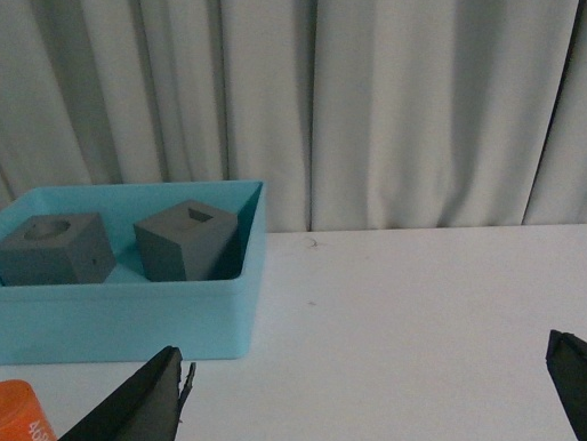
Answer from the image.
Find the real distance, not the image one, between point 14,80 and the cylinder at 7,429. (Unit: centimeters) Roughly is fine. Just the number.

44

What's the distance to the cylinder at 7,429 from the camera position (centimeters)? Roughly is fine. Just the number.

31

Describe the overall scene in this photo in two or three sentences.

A pale tabletop stands in front of a light grey curtain, with a blue open-topped container on the left holding two dark grey blocks that have openings in them. Part of an orange object shows at the lower left. Dark gripper fingers reach in from the left and right near the bottom of the view.

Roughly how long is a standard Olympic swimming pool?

A standard Olympic swimming pool is 50 metres long.

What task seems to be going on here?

The gripper seems to be picking up or sorting objects on the table, perhaps fitting a piece into a block with a matching hole.

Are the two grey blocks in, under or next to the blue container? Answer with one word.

In

